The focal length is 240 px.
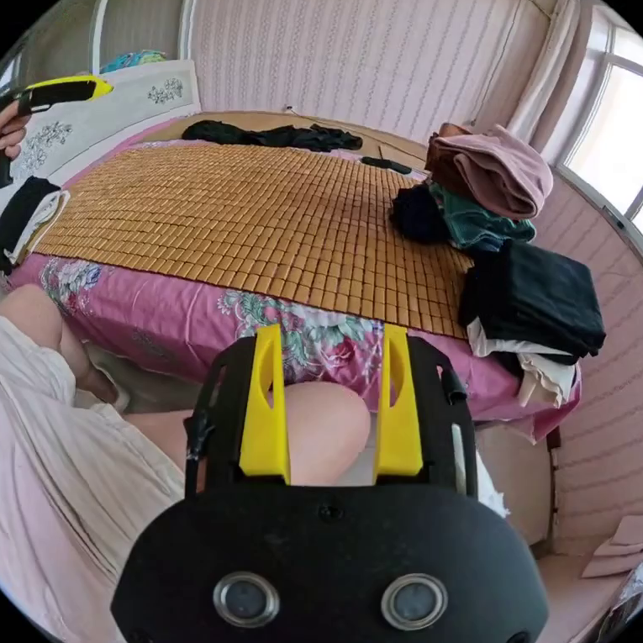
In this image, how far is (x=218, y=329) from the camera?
42.3 cm

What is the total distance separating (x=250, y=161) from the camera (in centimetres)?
84.9

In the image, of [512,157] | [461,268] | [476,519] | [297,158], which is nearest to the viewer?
[476,519]

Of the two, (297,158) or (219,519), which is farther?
(297,158)

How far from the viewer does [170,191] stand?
664 millimetres

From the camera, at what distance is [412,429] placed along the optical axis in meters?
0.07

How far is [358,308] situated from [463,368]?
25.4cm

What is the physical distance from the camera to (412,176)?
100.8 cm

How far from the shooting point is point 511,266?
40.3cm

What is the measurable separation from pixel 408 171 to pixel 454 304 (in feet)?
2.93

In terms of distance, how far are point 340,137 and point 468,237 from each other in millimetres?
1052

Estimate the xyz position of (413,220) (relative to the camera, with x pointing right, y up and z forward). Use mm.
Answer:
(260, 288, 607)

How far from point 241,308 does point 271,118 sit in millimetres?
1811

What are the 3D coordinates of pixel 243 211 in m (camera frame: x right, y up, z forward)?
(-0.226, 0.315, 0.621)

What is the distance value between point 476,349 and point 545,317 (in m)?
0.17

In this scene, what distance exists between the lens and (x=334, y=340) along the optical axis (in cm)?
42.9

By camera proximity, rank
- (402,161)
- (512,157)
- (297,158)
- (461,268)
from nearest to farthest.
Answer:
(512,157), (461,268), (297,158), (402,161)

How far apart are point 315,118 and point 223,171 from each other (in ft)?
4.71

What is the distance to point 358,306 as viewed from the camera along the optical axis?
0.47 meters

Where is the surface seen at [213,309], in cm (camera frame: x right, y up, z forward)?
(-20.7, 2.3, 43.0)

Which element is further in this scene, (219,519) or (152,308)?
(152,308)

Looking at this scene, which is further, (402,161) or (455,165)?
(402,161)

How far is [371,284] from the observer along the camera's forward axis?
510 mm
